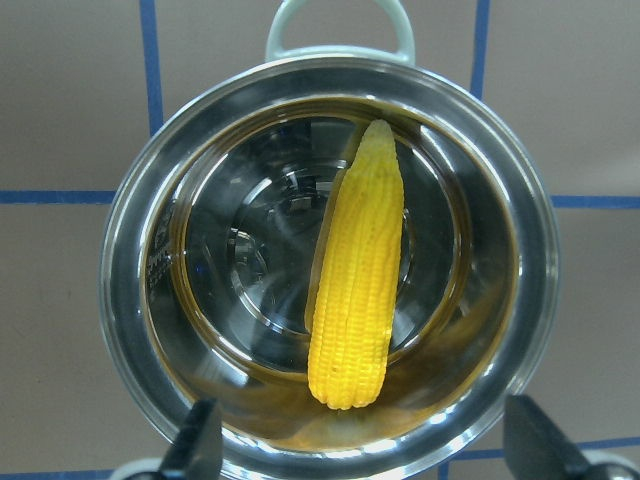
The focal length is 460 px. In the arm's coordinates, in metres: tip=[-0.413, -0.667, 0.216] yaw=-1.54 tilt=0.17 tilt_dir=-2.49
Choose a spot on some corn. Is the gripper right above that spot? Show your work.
Corn: pixel (354, 305)
Going straight down, the gripper lands at: (321, 282)
Gap right in the picture ~ 0.019 m
Gap up in the picture ~ -0.011 m
Picture right, in the arm's axes = (cos(yaw), sin(yaw)) = (cos(-1.54), sin(-1.54)) = (0.031, -1.000)
Picture up, in the arm's axes = (-sin(yaw), cos(yaw)) = (1.000, 0.031)
Move = gap right * picture right + gap up * picture up = 0.019 * (0.031, -1.000) + (-0.011) * (1.000, 0.031) = (-0.010, -0.019) m
Goal = tip + move = (-0.413, -0.667) + (-0.010, -0.019) = (-0.423, -0.686) m
Length of the move = sqrt((-0.010)**2 + (-0.019)**2) = 0.021 m
Lined up (within 0.02 m)? 0.021 >= 0.02, so no
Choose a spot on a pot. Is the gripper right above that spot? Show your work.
Pot: pixel (221, 200)
Going straight down, the gripper lands at: (321, 282)
Gap right in the picture ~ -0.063 m
Gap up in the picture ~ 0.047 m
Picture right, in the arm's axes = (cos(yaw), sin(yaw)) = (cos(-1.54), sin(-1.54)) = (0.031, -1.000)
Picture up, in the arm's axes = (-sin(yaw), cos(yaw)) = (1.000, 0.031)
Move = gap right * picture right + gap up * picture up = -0.063 * (0.031, -1.000) + 0.047 * (1.000, 0.031) = (0.045, 0.064) m
Goal = tip + move = (-0.413, -0.667) + (0.045, 0.064) = (-0.368, -0.603) m
Length of the move = sqrt(0.045**2 + 0.064**2) = 0.078 m
Lined up (within 0.02 m)? 0.078 >= 0.02, so no
